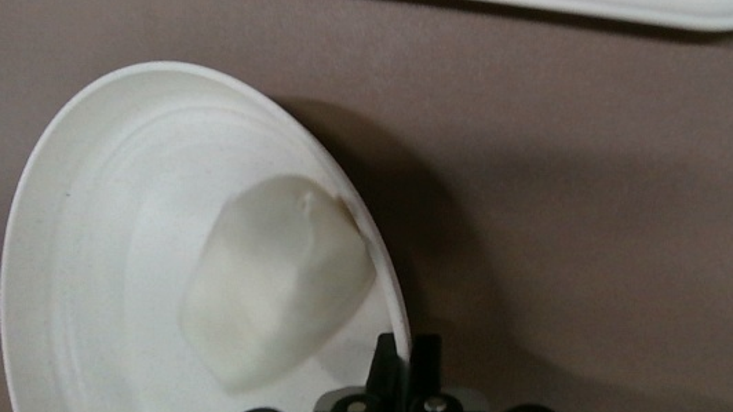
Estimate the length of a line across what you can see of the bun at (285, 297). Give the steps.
Real size ≈ 5.6 cm
Edge pixels: (218, 218), (324, 343)
Apparent size = sqrt((324 - 218)^2 + (343 - 218)^2) = 164 px
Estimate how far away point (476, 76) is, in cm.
16.6
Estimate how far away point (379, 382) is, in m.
0.132
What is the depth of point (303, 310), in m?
0.167
